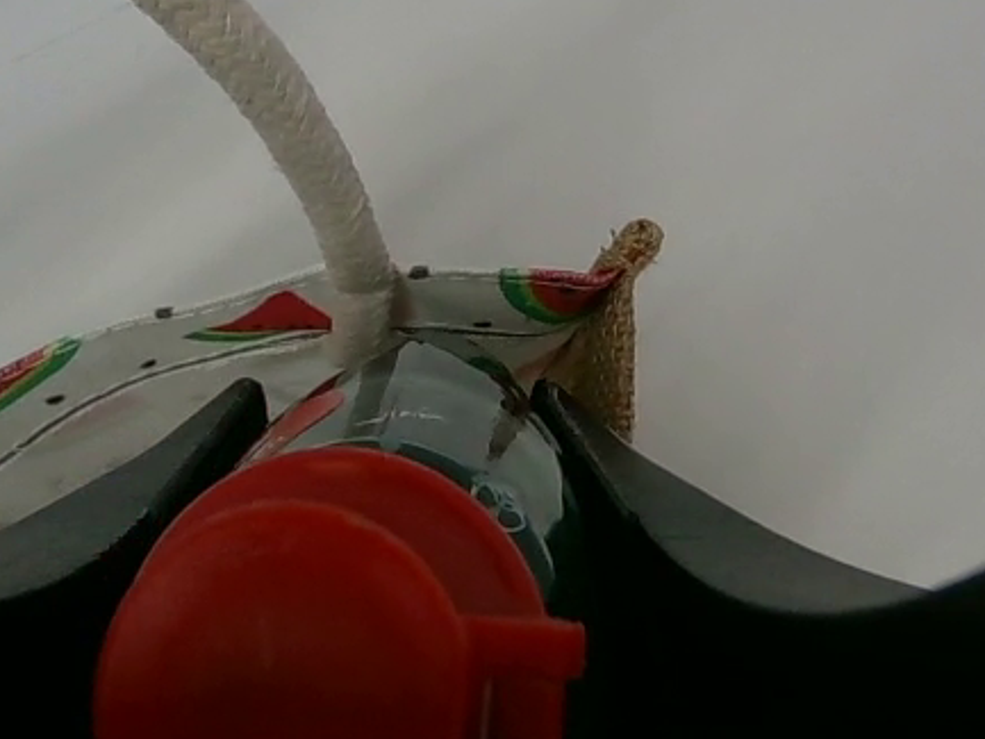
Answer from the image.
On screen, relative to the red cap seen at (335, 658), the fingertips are higher.
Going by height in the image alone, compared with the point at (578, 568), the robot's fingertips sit higher.
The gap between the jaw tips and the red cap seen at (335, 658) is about 9 centimeters.
